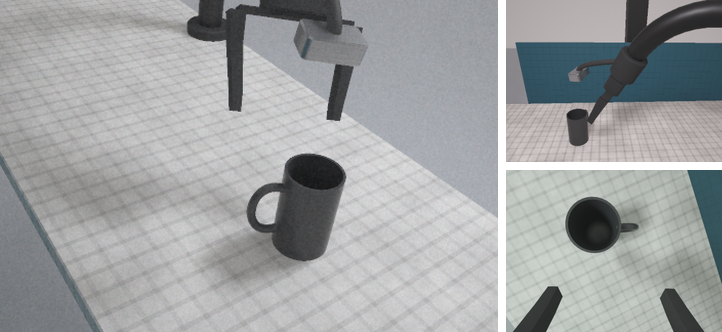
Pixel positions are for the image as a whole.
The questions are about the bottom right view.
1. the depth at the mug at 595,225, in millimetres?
214 mm.
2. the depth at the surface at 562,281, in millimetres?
224 mm.
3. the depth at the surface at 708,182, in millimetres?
442 mm.
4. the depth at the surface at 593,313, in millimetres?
241 mm.
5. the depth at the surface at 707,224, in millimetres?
523 mm.
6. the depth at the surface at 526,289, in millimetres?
217 mm.
